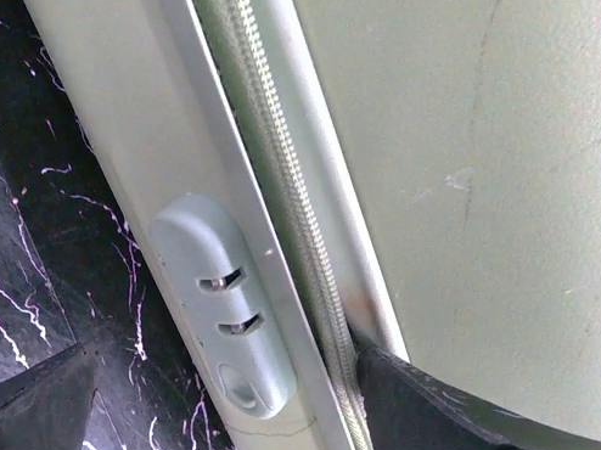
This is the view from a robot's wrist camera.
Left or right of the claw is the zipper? right
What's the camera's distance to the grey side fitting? approximately 5.4 inches
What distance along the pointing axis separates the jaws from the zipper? approximately 0.6 inches
